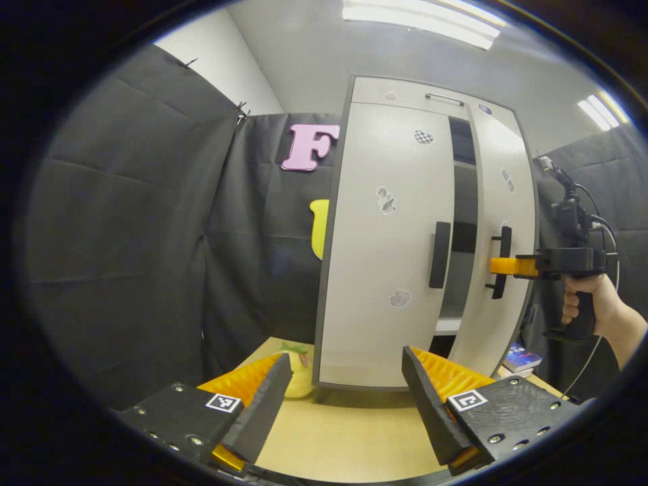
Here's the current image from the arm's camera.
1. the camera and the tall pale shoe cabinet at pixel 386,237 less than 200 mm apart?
no
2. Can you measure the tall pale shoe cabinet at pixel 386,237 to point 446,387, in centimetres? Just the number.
37.3
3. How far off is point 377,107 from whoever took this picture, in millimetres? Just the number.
433
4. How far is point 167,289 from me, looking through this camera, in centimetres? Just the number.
71.8
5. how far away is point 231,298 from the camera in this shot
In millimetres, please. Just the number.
1006
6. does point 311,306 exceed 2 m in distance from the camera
no
